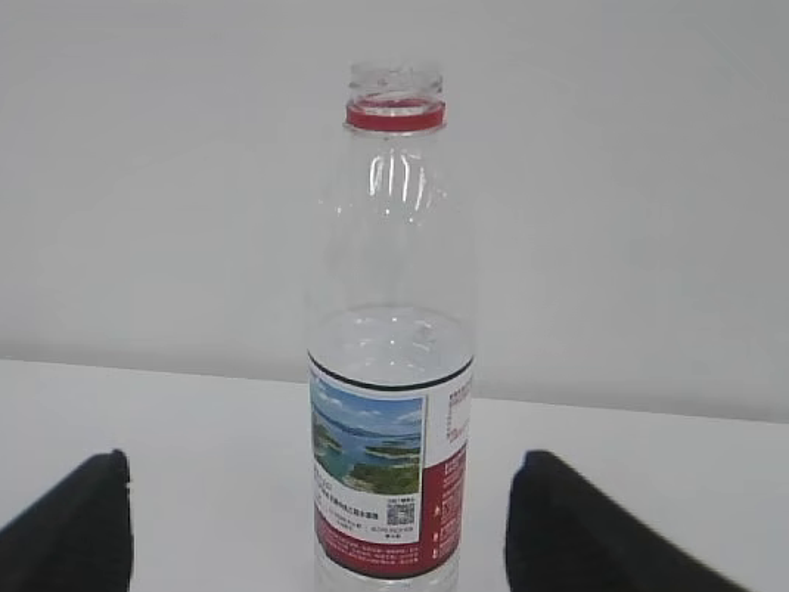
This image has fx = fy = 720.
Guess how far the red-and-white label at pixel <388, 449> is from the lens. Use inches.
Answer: Approx. 10.2 inches
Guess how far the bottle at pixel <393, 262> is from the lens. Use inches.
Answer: Approx. 9.5 inches
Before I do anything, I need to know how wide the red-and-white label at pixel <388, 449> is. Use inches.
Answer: Approx. 2.3 inches
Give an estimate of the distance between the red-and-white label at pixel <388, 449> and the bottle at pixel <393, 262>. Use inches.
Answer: Approx. 2.7 inches
